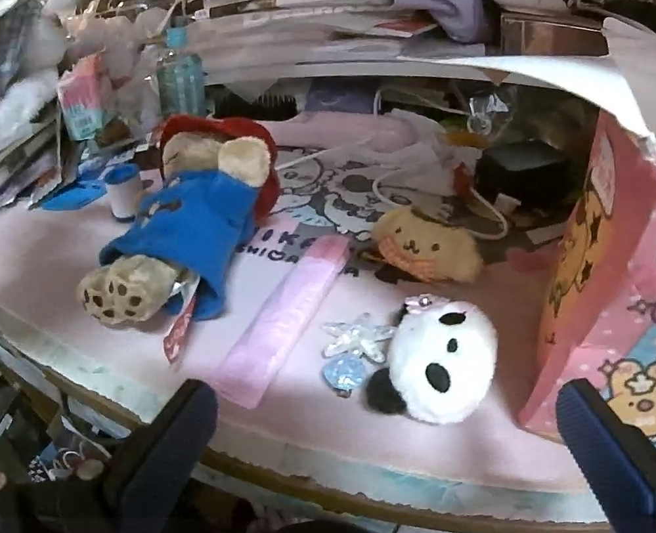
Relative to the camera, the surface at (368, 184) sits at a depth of 31.2 centimeters.
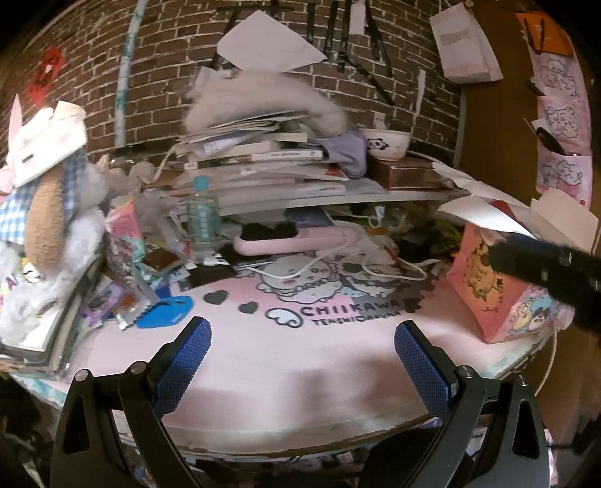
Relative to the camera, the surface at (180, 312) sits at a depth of 22.0 centimeters.
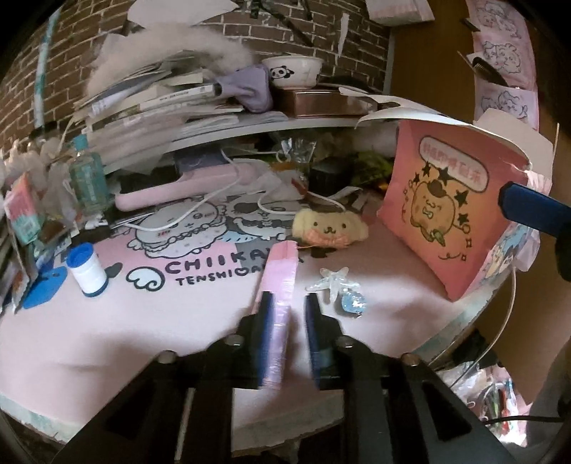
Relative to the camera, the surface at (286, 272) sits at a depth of 15.7 centimeters.
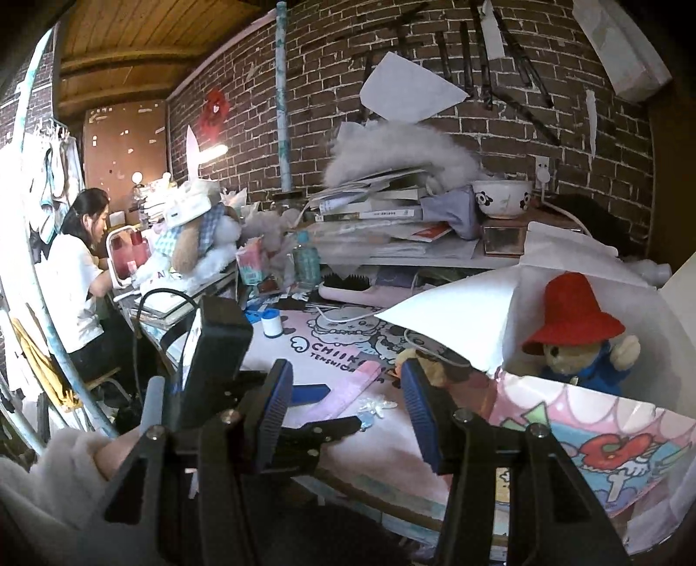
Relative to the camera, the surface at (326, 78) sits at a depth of 67.3 centimeters.
